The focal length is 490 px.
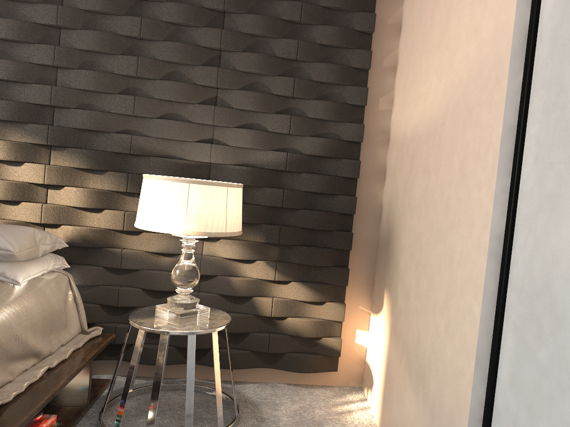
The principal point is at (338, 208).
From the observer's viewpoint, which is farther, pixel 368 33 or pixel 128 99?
pixel 368 33

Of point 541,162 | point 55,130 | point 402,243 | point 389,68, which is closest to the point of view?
point 541,162

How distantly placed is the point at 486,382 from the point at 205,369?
1.83 metres

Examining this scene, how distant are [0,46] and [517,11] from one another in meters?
2.45

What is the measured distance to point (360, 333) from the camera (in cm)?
282

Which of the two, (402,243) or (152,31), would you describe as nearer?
(402,243)

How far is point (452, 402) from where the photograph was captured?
1470 millimetres

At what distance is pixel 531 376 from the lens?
1.15 meters

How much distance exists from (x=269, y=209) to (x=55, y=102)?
1.19 m

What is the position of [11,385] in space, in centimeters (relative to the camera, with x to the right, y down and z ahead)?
(-120, 65, 180)

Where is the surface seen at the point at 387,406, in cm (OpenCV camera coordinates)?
(22, 90, 222)

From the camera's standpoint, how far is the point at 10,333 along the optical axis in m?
1.81

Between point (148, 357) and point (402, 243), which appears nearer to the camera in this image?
point (402, 243)

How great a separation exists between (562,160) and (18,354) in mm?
1999

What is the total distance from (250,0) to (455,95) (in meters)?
1.41

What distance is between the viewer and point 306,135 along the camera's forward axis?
2645 millimetres

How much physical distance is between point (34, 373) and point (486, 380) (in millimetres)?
1705

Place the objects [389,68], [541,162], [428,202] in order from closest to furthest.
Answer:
[541,162]
[428,202]
[389,68]

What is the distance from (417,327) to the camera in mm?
1891

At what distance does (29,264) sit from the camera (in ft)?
7.07

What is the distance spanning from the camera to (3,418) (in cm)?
161

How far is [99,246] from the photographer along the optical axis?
2531 millimetres

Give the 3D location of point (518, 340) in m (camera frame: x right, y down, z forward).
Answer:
(0.45, 0.33, 1.23)
